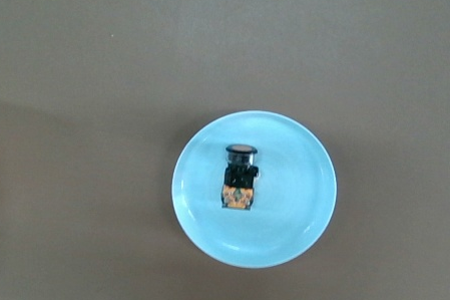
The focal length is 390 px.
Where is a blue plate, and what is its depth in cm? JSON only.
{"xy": [289, 216], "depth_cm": 45.9}
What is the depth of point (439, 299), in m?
0.488
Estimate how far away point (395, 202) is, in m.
0.450
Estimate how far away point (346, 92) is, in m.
0.415
